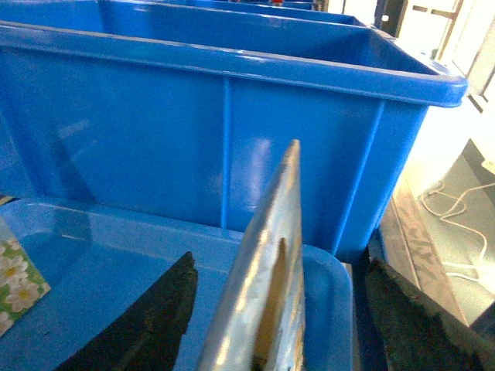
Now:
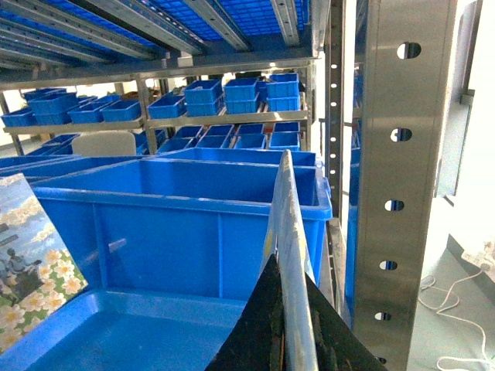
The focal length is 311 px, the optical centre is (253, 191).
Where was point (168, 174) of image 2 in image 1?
[144, 26]
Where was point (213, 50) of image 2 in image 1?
out of view
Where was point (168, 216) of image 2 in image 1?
[128, 80]
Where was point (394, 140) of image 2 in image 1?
out of view
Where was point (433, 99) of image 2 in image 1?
out of view
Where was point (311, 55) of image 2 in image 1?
out of view
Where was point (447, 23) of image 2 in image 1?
out of view
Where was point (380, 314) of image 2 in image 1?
out of view
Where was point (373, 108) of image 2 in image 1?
out of view
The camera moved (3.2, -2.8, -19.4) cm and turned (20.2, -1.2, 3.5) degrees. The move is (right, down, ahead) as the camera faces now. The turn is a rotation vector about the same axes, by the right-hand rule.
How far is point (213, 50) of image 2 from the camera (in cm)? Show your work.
Same point in image 1: out of view, so can't triangulate
Estimated depth ≈ 90.2 cm
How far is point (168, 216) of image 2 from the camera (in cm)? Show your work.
Same point in image 1: (128, 80)
Lens distortion: small
Corrected for the turn = (128, 80) rotated by (-20.2, 1.2, -3.5) degrees = (139, 201)
Parallax in x = 139 − 168 = -29 px
Pixels from centre = 139 − 253 = -114 px
Depth = (focal length × move right − pixels from centre × move ahead) ÷ parallax = (311 × 3.2 − (-114) × (-19.4)) ÷ (-29) = (995.2 − 2211.6) ÷ (-29) = -1216.4 ÷ (-29) = 41.9 cm
